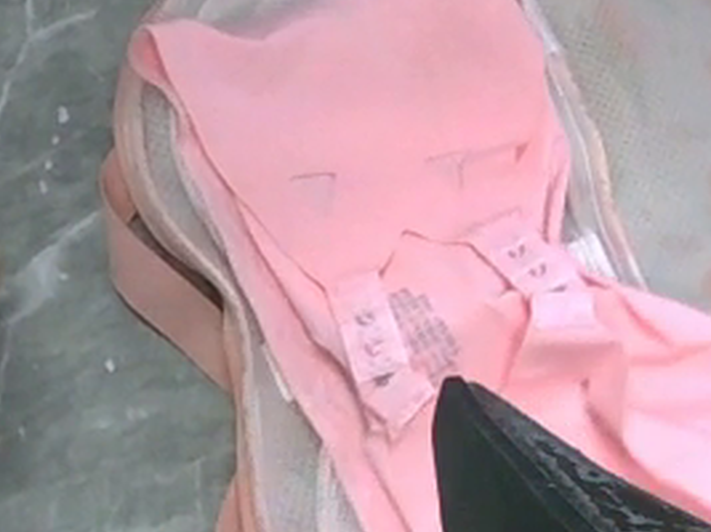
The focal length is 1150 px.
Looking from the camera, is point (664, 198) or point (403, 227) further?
point (664, 198)

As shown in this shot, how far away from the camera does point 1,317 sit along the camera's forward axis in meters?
0.388

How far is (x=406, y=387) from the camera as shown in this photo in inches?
15.02

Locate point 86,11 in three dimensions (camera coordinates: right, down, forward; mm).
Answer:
(-106, -100, 440)

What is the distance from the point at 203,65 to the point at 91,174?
0.193 ft

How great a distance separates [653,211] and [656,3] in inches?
3.72

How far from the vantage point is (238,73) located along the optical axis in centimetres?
40.9

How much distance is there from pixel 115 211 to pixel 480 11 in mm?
160

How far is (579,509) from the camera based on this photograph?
3.97 inches

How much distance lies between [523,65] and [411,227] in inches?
3.49

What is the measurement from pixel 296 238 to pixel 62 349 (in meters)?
0.090

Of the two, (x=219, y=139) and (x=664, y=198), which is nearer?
(x=219, y=139)

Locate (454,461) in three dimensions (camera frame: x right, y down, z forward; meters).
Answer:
(0.011, 0.024, 0.141)

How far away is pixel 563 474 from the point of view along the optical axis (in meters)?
0.109

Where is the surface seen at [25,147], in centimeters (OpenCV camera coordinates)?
(-12.2, -4.4, 41.2)

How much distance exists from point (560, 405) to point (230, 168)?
13.9 centimetres

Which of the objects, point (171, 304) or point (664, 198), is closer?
point (171, 304)

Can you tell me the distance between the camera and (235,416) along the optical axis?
404mm

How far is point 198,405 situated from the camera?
40.1cm

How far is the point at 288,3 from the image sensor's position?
0.440 metres

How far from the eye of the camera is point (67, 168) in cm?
41.5
